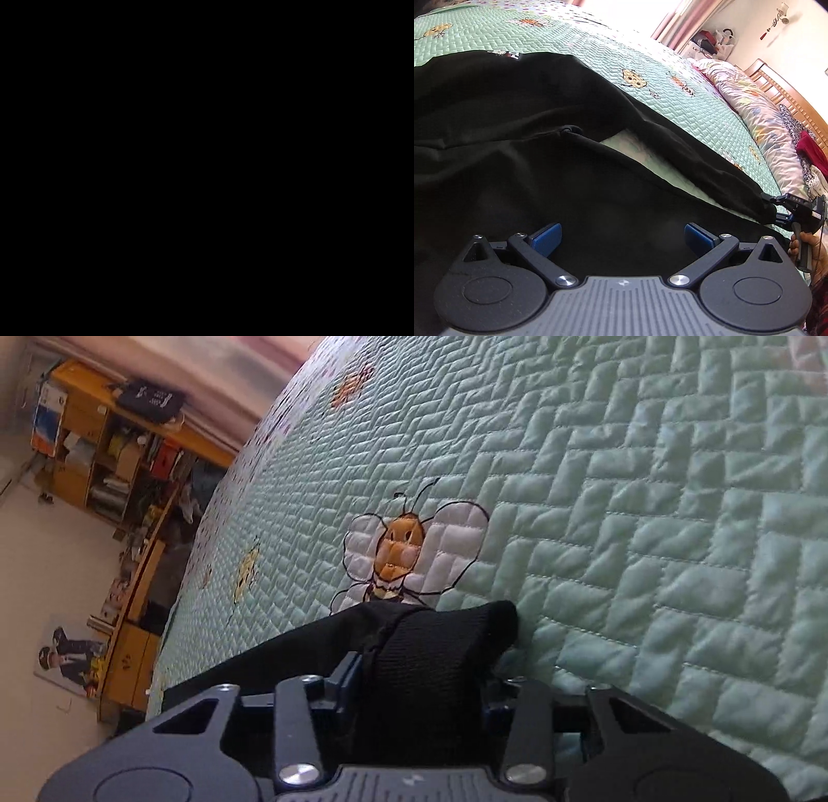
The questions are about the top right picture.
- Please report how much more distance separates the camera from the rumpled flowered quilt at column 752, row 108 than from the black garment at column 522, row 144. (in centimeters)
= 65.3
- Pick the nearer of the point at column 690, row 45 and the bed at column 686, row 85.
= bed at column 686, row 85
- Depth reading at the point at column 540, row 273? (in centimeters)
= 6.4
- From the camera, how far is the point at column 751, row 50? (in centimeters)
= 139.0
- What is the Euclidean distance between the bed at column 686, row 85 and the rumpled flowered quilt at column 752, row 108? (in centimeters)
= 45.9
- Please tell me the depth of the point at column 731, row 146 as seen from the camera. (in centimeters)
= 51.1
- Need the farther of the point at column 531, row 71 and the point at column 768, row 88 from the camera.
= point at column 768, row 88
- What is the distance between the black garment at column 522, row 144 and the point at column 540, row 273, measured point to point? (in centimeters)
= 13.4
